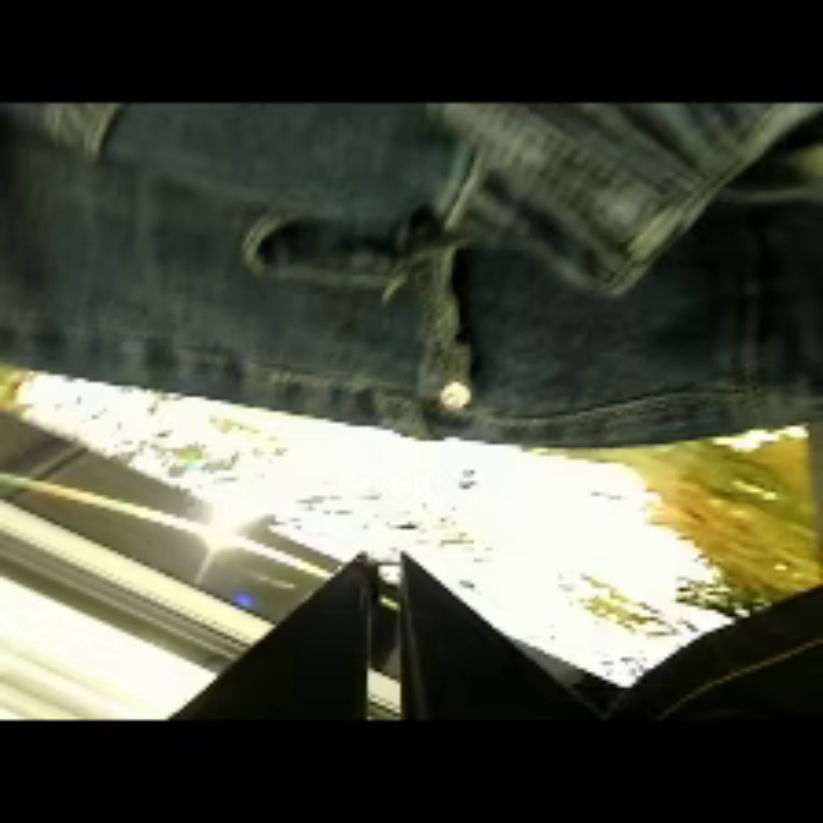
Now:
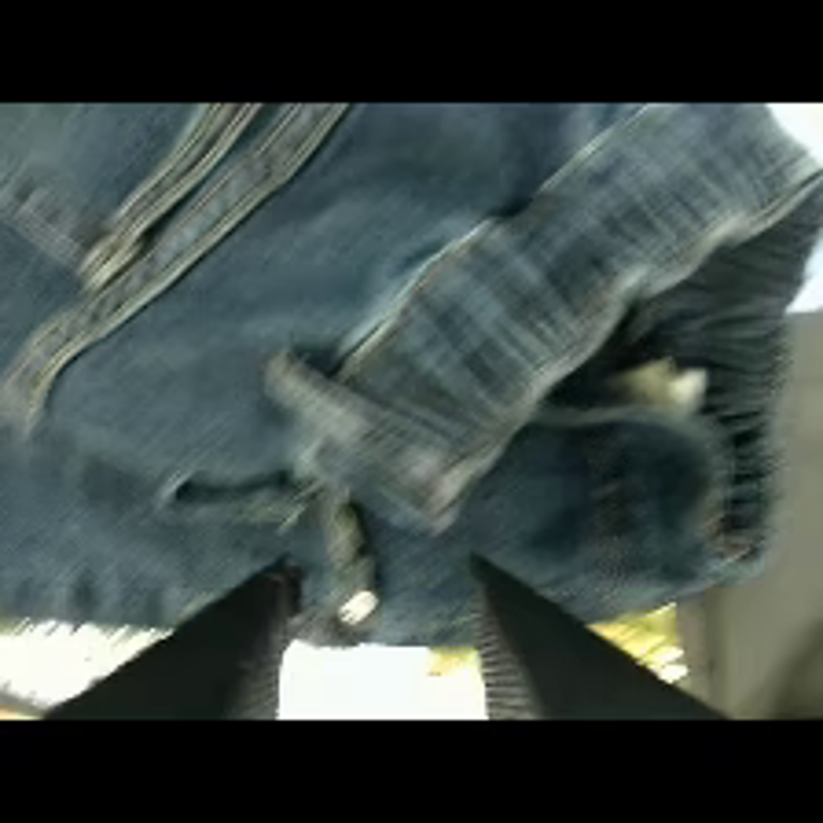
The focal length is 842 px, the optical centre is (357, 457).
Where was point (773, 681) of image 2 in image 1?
out of view
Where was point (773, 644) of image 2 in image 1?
out of view
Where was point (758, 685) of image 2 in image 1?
out of view
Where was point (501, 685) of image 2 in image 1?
on the gripper
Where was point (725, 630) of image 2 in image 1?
out of view
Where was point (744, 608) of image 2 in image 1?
out of view
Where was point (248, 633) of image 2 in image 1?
on the gripper
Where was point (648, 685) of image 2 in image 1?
on the gripper
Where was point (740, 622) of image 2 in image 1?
out of view
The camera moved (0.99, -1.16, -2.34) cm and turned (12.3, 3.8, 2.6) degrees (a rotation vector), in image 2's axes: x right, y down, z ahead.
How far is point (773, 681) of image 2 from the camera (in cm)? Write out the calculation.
Same point in image 1: out of view, so can't triangulate
Depth by eye ≈ 27.8 cm
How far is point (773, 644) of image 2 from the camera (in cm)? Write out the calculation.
Same point in image 1: out of view, so can't triangulate
Depth by eye ≈ 27.7 cm
